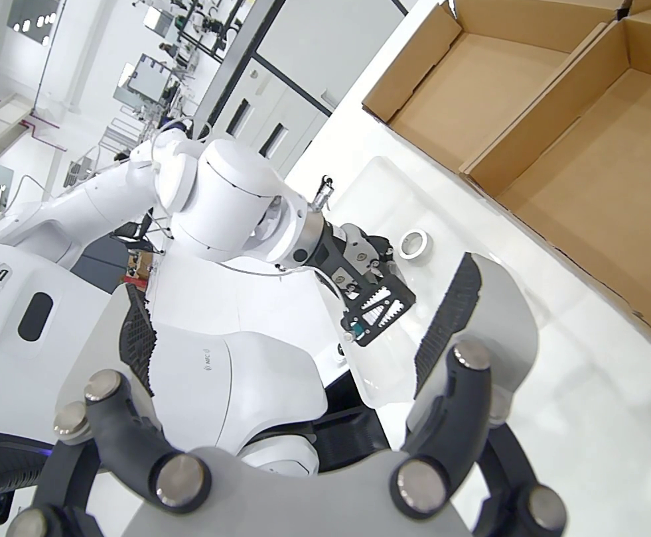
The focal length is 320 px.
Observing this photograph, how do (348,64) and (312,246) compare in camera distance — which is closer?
(312,246)

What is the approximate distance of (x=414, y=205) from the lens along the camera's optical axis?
52.0cm

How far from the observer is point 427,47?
56.7 cm

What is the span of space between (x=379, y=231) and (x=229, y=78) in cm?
70.8

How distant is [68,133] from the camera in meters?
5.331

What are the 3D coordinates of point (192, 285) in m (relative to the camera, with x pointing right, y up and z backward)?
(-1.528, -0.192, -3.451)

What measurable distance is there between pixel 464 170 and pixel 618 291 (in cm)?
19.6

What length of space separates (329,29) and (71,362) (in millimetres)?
1036

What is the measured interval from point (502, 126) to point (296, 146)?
83.2 centimetres

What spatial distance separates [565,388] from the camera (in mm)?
301

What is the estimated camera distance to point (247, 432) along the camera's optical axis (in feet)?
1.520

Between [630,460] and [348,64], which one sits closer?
[630,460]

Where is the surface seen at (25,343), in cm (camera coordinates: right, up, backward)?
(-32.1, -8.0, -30.6)

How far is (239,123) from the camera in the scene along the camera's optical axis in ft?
3.163

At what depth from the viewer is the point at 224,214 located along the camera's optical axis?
0.273m

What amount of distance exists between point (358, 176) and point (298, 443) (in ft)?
1.646

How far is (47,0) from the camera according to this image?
421.9cm

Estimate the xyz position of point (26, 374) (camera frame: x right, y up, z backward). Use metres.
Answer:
(-0.309, -0.110, -0.296)

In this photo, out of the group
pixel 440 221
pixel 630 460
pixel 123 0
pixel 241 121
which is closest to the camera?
pixel 630 460

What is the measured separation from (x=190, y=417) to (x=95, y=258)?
4.416 metres

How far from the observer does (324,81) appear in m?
0.993

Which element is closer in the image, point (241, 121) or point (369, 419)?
point (369, 419)

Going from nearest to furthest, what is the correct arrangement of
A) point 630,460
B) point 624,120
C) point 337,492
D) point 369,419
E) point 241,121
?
point 337,492, point 630,460, point 624,120, point 369,419, point 241,121
